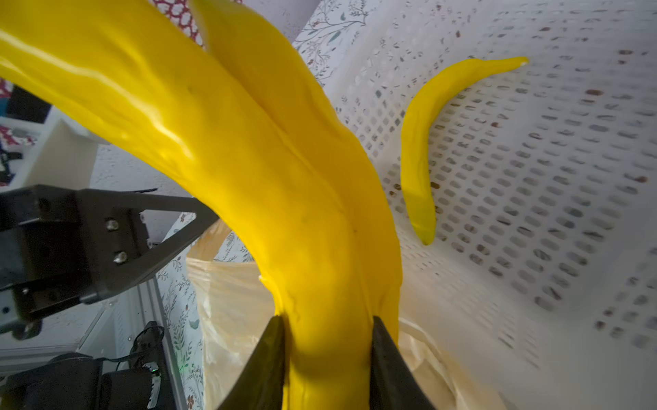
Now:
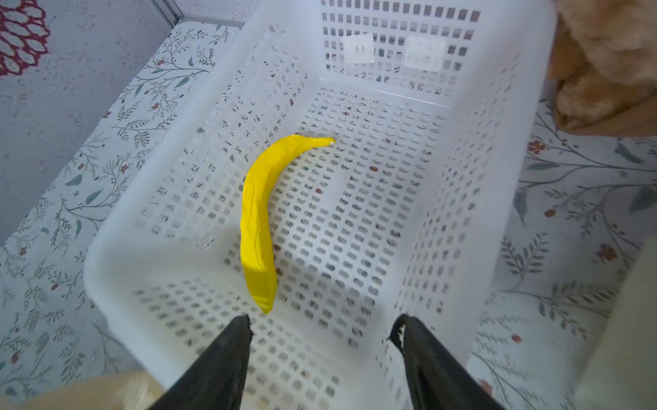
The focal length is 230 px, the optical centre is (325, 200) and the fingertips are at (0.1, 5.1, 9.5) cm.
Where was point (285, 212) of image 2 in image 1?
[447, 148]
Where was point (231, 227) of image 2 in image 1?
[384, 161]
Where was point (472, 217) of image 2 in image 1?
out of view
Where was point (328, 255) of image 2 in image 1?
[507, 197]
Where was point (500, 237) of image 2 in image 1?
out of view
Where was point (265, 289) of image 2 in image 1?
[426, 219]
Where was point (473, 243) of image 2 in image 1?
out of view
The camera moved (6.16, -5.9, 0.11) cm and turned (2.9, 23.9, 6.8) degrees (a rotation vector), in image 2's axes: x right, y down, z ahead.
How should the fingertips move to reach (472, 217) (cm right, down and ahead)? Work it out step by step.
Same point in image 1: out of view, so can't triangulate
Depth by eye: about 14.1 cm
Right of the camera = (x - centre x) * depth / focal length = (472 - 325) * 14.1 / 230 = 9.0 cm
Down from the camera = (y - centre y) * depth / focal length = (217 - 200) * 14.1 / 230 = 1.0 cm
Offset = (right, down, depth) - fingertips = (9.0, 1.0, 14.1) - (0.1, 5.1, 9.5) = (8.9, -4.1, 4.6) cm
Is that point where the fingertips would close? no
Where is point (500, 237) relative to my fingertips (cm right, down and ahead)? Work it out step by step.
Same point in image 1: out of view, so can't triangulate
Depth by eye: about 12.8 cm
Right of the camera: about 9.8 cm
Down from the camera: about 1.9 cm
Offset = (right, down, depth) - fingertips = (9.8, 1.9, 12.8) - (0.1, 5.1, 9.5) = (9.7, -3.2, 3.3) cm
Is that point where the fingertips would close? no
